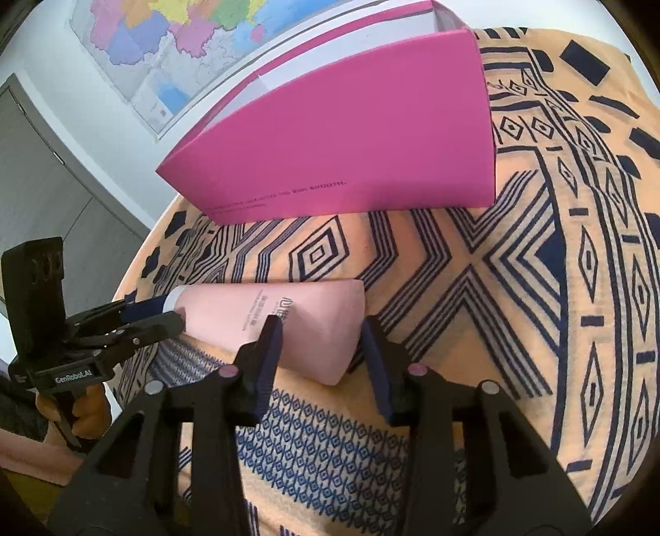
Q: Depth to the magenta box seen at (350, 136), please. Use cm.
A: Around 12.4cm.
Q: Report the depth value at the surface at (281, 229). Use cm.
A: 22.0cm.
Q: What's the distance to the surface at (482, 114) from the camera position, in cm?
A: Roughly 8.3cm from the viewpoint.
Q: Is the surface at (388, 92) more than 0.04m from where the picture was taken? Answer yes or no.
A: Yes
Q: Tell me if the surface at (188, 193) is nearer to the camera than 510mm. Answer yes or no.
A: Yes
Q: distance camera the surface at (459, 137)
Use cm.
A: Roughly 9.9cm.
